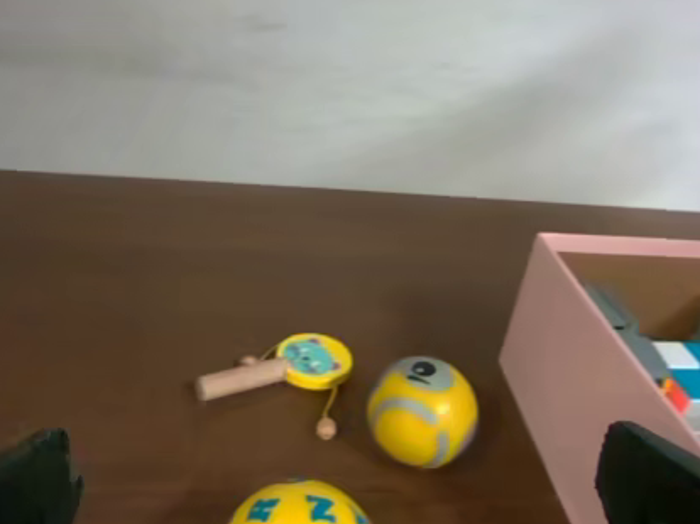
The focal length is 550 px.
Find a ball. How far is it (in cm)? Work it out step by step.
Location: (421, 403)
Endpoints: (383, 373), (461, 451)
Size in the image = √((461 − 383)² + (451 − 373)²) = 110 px
Physical size ≈ 5.5 cm
Depth = focal length × physical size / size in the image = 550 × 5.5 / 110 = 27.5 cm
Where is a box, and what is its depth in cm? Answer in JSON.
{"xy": [580, 384], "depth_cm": 27.8}
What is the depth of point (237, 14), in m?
0.54
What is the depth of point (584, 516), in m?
0.27
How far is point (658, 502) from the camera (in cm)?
7.9
